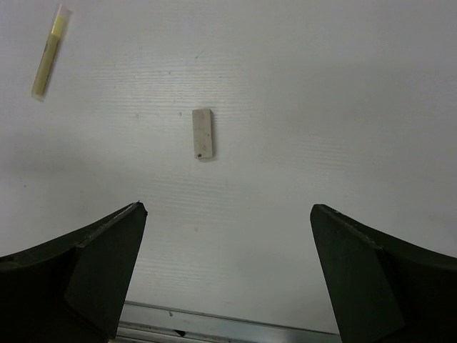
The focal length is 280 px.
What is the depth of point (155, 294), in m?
0.319
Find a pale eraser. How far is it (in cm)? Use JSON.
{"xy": [203, 133], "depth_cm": 30.9}
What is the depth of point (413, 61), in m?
0.285
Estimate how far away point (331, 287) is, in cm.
11.9
